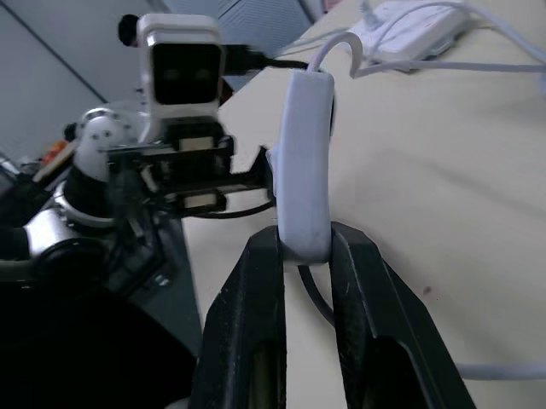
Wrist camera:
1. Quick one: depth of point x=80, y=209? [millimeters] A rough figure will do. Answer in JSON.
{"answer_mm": 318}
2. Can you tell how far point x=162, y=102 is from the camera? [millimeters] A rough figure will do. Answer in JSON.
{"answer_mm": 200}
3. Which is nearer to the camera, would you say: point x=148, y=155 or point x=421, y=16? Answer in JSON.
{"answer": "point x=148, y=155"}
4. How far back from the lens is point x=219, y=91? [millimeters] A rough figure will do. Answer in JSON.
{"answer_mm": 210}
